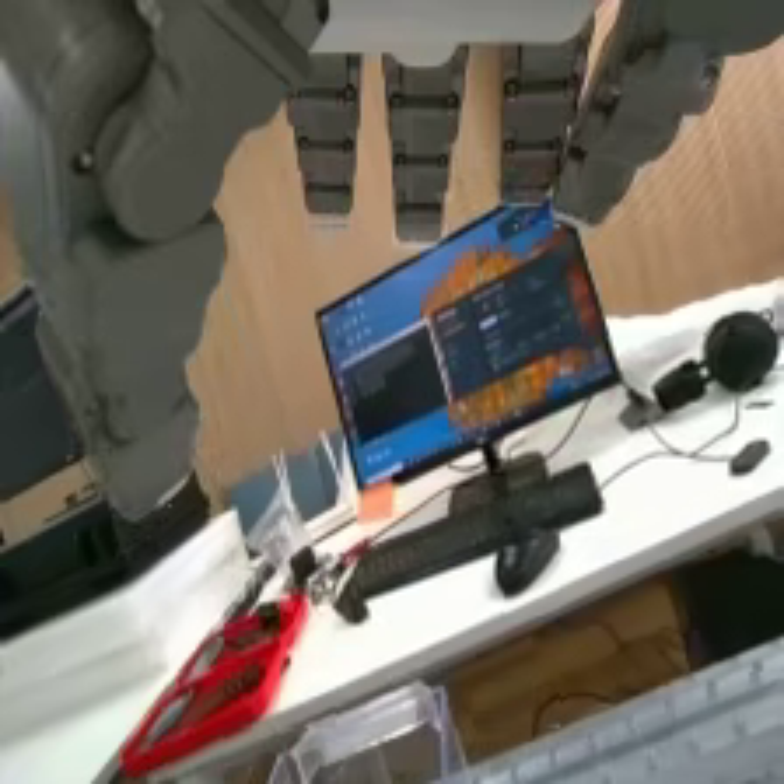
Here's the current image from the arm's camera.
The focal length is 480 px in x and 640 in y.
**Question:** What's the overall length of the monitor in centimeters?
**Answer:** 53.5 centimeters

